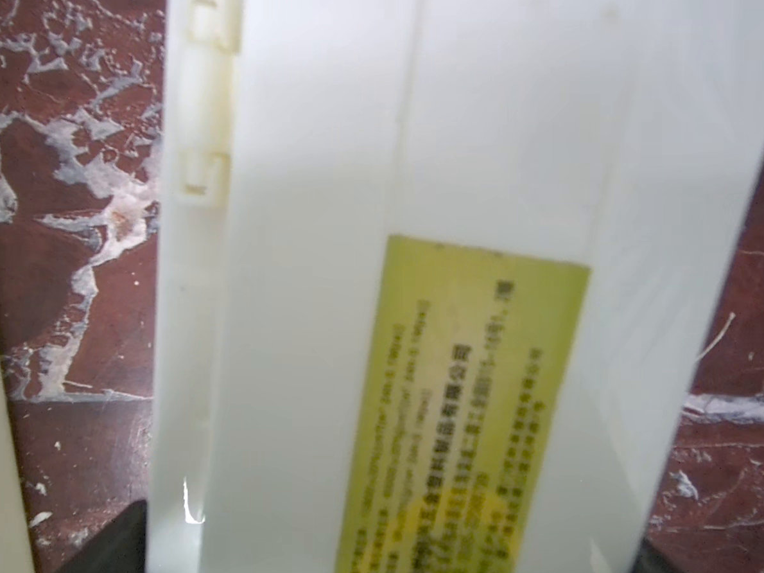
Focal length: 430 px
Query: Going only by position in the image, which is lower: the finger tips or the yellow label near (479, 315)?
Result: The finger tips.
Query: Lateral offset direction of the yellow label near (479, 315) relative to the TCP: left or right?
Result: Right.
